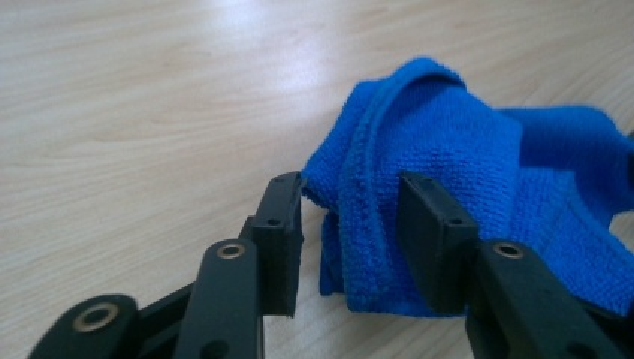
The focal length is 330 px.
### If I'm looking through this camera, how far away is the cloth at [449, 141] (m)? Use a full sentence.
Along the camera's viewing axis, the cloth at [449, 141] is 0.102 m out.

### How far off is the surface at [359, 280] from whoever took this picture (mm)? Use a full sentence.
The surface at [359, 280] is at a depth of 87 mm.

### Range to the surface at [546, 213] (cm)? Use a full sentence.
The range from the camera to the surface at [546, 213] is 9.8 cm.

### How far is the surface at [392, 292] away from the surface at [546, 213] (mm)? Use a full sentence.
As the crow flies, the surface at [392, 292] to the surface at [546, 213] is 53 mm.

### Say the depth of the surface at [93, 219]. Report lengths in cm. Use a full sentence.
The depth of the surface at [93, 219] is 14.5 cm.

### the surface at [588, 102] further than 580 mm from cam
No

